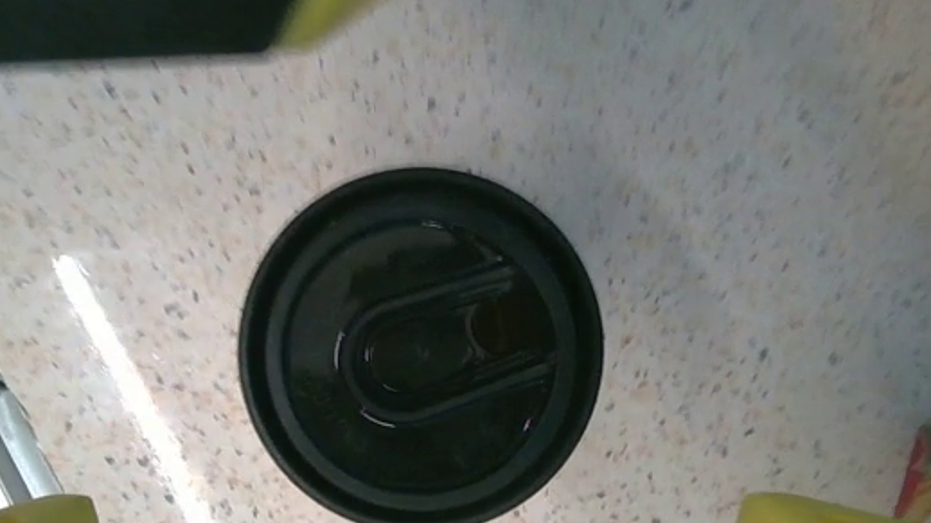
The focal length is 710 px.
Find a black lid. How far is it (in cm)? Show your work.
Position in the image: (421, 340)
Opposite edges: (241, 350), (601, 350)
Span in the image = 601 − 241 = 360 px
Real span ≈ 8.5 cm
Depth = focal length × real span ÷ span in the image = 710 × 8.5 ÷ 360 = 16.8 cm
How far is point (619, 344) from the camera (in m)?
0.262
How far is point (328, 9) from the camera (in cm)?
7.4
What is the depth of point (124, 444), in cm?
26.1
